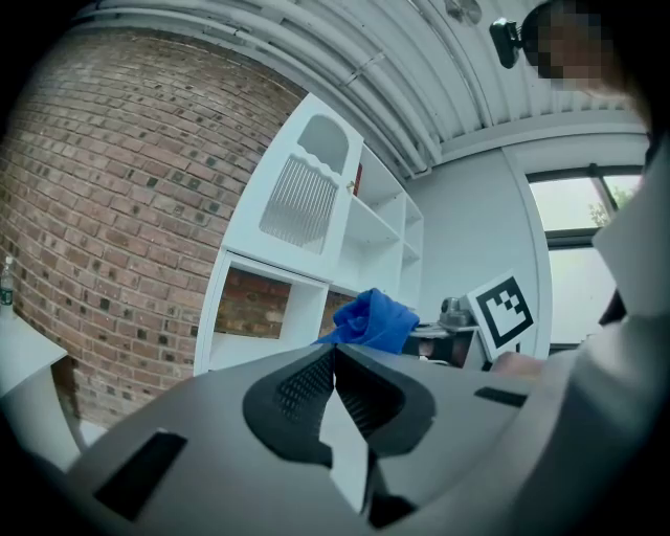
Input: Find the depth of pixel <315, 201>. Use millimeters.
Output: Pixel <315, 201> sits about 431 mm away.
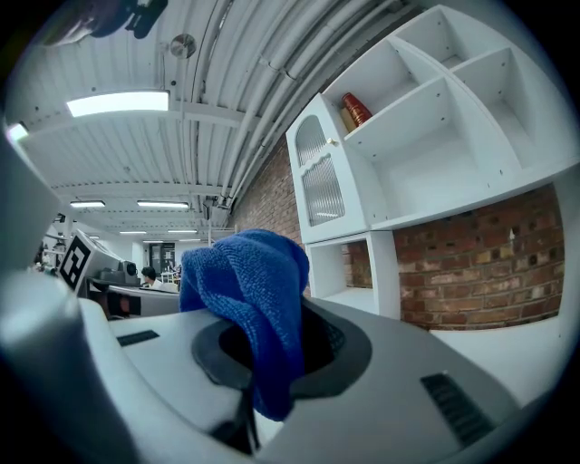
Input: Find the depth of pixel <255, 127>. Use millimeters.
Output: Pixel <255, 127> sits about 1422 mm away.
